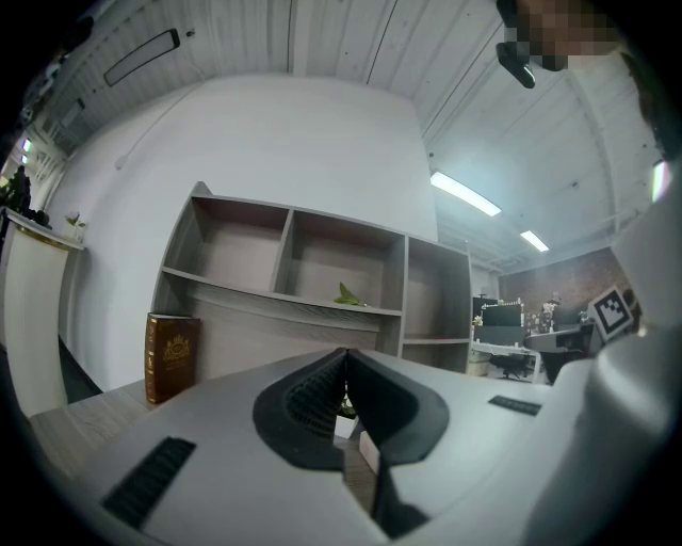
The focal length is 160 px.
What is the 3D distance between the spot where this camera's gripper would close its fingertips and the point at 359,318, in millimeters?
365

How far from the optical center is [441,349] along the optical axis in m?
0.488

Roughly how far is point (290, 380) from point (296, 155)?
761mm

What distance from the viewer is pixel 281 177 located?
0.534m

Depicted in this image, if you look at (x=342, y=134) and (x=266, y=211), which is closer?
(x=266, y=211)

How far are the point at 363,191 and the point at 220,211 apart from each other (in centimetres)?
50.7

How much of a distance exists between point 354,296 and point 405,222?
39.1 centimetres

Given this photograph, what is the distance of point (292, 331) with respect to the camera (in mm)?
428

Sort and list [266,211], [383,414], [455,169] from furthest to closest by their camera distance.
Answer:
[455,169]
[266,211]
[383,414]

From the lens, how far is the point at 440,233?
2998 mm

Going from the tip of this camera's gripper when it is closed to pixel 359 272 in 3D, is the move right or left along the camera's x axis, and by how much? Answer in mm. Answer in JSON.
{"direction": "right", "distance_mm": 42}

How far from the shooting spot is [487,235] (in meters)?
2.800

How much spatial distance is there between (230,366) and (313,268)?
38.5 cm

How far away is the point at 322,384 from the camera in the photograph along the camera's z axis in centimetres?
7.8

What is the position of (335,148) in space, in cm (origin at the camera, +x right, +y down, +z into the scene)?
(-4.0, -55.5, 61.9)

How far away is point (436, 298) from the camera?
54.8cm

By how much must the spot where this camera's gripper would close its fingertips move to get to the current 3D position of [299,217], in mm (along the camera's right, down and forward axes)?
(-122, -197, 288)

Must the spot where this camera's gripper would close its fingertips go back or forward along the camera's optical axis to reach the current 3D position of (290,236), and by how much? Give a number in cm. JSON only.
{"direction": "forward", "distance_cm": 28.3}

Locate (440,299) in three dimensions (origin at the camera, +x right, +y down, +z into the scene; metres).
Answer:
(0.363, 0.101, 0.550)

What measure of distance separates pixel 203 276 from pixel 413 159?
1.068m

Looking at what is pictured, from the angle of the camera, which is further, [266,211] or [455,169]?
[455,169]

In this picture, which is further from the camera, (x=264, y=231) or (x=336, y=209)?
(x=336, y=209)

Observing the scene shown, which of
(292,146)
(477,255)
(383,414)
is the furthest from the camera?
(477,255)

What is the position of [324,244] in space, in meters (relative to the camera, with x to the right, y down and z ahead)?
(-0.062, -0.088, 0.506)

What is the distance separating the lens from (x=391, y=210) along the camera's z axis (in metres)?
0.599

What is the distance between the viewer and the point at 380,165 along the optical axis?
649mm

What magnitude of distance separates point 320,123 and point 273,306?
0.898m
